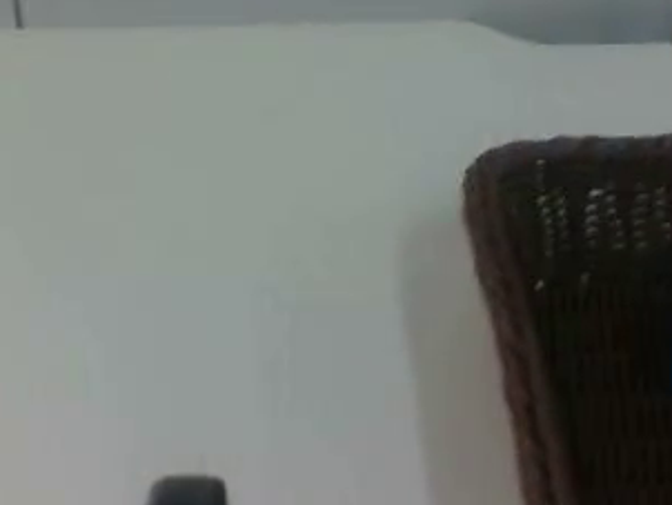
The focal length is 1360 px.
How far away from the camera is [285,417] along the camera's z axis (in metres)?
0.588

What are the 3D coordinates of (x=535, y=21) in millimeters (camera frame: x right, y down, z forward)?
(120, -141, 837)

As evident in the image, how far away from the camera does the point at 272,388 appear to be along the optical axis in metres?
0.599

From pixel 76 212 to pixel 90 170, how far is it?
3.5 cm

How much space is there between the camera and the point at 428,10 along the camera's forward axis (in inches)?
32.39

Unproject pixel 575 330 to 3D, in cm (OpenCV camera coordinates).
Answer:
(10.6, 3.4, 62.4)

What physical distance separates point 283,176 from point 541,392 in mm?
236

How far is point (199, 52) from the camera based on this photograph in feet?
2.600

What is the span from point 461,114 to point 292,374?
221mm

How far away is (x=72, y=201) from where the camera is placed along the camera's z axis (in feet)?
2.247

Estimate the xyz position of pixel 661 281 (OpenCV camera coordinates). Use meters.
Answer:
(0.150, 0.013, 0.652)

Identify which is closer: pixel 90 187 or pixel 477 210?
pixel 477 210

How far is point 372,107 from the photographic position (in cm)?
75.9

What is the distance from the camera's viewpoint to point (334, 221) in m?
0.686

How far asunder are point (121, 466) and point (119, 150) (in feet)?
0.705

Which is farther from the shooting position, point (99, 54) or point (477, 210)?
point (99, 54)

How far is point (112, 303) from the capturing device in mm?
632

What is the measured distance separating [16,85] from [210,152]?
0.126 metres

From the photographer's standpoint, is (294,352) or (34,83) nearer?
(294,352)

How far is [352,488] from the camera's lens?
1.844 feet

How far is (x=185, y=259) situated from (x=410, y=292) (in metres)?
0.109
